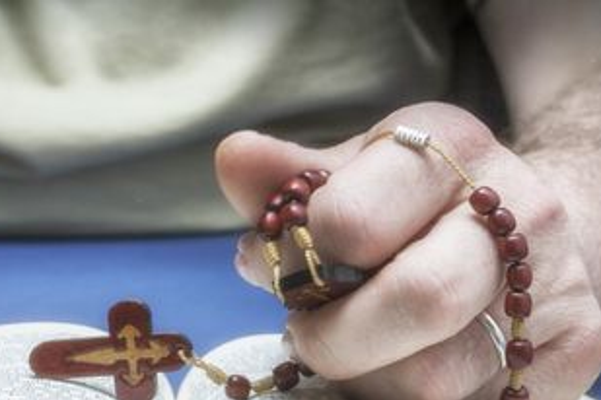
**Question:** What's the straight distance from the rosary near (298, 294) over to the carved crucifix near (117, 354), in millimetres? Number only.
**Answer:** 60

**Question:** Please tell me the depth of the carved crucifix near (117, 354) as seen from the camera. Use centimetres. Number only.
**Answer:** 42.4

